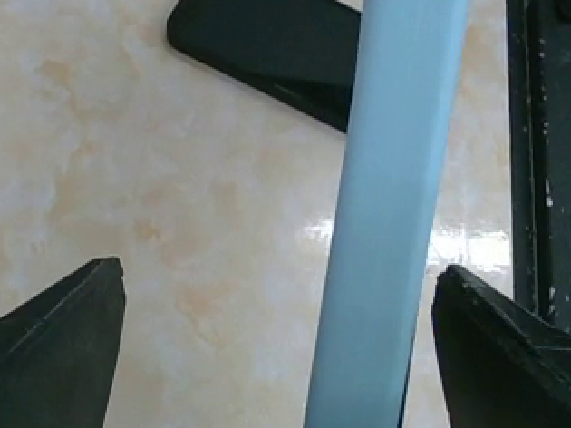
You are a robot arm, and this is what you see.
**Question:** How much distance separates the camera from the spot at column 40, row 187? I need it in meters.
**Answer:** 0.388

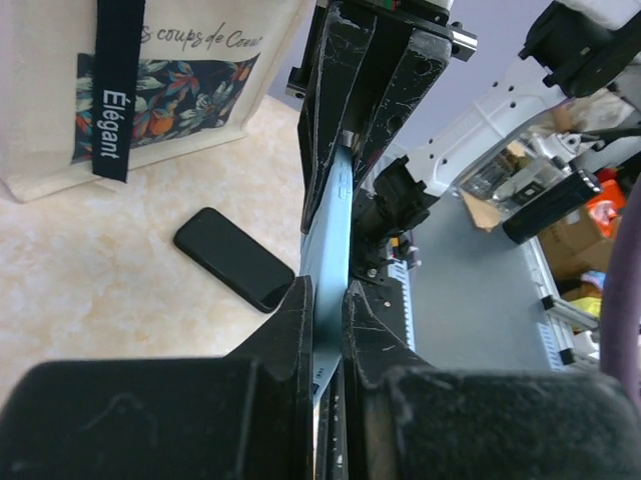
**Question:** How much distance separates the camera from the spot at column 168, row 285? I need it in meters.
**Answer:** 0.430

